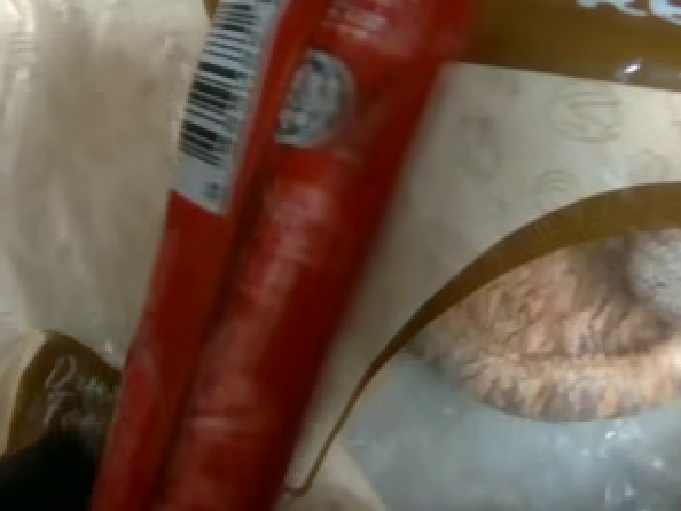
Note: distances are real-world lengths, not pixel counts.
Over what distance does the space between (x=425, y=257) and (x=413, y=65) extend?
0.065 feet

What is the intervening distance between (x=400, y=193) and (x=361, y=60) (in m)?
0.015

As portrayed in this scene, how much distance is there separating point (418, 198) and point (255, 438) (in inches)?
1.11

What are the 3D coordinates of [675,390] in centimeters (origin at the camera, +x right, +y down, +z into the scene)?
(3.5, 1.4, 7.4)

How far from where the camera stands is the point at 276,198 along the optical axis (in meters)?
0.069

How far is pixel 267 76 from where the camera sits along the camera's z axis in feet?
0.224

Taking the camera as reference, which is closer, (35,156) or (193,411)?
(193,411)

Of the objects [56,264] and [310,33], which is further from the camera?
[56,264]

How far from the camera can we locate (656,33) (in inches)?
2.83

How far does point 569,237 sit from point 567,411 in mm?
19

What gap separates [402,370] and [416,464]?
10 millimetres

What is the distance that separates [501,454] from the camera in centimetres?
7.9

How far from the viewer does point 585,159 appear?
7.2 centimetres

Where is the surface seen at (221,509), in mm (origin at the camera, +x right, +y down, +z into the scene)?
(-11, 24, 75)

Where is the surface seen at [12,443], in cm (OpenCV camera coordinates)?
(-3.8, 2.2, 9.7)

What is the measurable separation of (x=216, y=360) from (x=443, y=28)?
38 millimetres

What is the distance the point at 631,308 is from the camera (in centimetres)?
7.4

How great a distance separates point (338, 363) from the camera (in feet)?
0.255

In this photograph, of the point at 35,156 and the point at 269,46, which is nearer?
the point at 269,46

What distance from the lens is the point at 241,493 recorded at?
75mm

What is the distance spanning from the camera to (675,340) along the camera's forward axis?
7.3cm
